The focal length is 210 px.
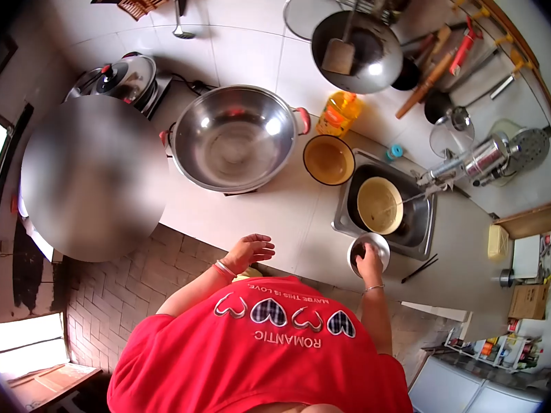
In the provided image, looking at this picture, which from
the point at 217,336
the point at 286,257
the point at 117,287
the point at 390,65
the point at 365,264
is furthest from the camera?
the point at 117,287

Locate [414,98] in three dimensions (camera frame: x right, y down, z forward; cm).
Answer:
(35.8, -28.0, 40.8)

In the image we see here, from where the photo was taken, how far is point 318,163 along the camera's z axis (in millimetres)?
723

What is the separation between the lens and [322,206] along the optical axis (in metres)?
0.71

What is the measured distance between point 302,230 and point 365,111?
48.7cm

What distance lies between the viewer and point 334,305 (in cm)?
29.3

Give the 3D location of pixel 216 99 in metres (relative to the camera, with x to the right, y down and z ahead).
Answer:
(-0.174, -0.312, 0.544)

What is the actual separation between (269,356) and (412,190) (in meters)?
0.85

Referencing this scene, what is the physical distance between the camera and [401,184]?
76.1 centimetres

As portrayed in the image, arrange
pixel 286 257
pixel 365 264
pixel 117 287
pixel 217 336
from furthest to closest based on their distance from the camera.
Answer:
pixel 117 287, pixel 286 257, pixel 365 264, pixel 217 336

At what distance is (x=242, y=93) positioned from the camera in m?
0.53

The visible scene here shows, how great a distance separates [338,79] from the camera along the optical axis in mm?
410

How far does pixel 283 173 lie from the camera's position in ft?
2.37

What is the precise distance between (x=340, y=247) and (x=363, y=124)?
0.47 m

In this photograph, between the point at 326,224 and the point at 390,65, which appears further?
the point at 326,224

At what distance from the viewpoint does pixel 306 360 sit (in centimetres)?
20.2

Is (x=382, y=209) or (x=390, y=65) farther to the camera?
(x=382, y=209)

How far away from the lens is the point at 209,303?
0.26 meters

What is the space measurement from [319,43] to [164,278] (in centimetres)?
154.5

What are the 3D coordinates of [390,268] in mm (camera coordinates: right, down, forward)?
(457, 250, 732)

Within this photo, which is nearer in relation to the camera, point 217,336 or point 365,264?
point 217,336

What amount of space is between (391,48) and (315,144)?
434 mm

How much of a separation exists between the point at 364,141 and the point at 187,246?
1.23 metres
